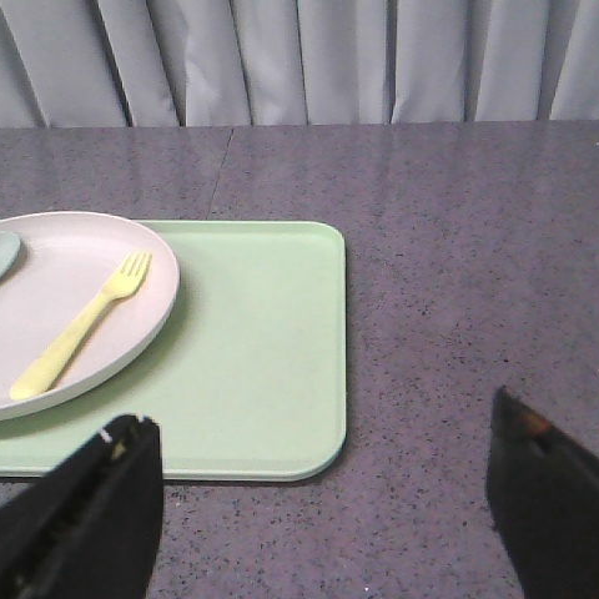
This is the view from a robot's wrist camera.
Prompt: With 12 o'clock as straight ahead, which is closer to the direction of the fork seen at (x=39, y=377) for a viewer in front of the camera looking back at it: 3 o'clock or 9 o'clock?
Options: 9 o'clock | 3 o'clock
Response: 3 o'clock

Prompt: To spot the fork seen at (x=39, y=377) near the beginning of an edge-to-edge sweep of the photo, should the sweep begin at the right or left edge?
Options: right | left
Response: left

